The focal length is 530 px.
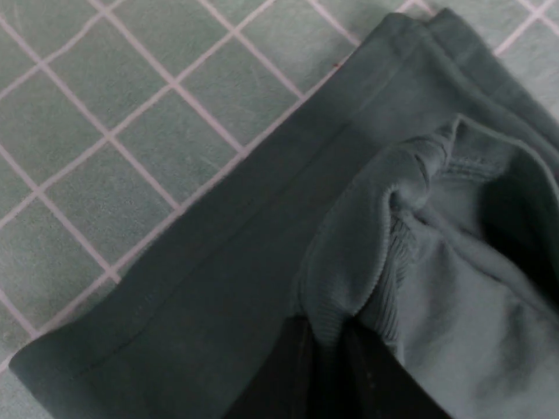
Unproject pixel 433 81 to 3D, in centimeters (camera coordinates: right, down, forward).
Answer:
(6.7, -5.6, 22.8)

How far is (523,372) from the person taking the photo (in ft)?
0.615

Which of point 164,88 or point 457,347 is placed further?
point 164,88

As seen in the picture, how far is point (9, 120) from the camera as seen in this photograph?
0.784ft

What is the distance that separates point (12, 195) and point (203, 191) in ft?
0.263

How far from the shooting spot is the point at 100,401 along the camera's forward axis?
199 mm

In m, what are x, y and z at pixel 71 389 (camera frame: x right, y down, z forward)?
(-0.077, 0.067, 0.201)

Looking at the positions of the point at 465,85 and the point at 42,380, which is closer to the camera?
the point at 42,380

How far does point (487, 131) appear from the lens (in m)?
0.214

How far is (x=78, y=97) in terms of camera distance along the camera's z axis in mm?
240

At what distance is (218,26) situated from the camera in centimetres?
24.6

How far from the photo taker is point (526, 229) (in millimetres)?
208

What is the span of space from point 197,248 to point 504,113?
0.142 meters

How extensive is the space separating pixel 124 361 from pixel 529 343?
5.95 inches

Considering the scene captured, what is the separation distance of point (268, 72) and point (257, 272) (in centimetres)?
9.2

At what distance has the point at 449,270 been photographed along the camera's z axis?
0.637 ft

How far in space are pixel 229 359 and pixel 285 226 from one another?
5.7cm

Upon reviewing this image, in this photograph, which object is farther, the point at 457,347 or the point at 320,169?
the point at 320,169

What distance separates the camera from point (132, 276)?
0.711 feet

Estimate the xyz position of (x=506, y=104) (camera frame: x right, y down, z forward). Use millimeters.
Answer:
(98, -45, 224)

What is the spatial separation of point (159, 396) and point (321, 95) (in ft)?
0.457
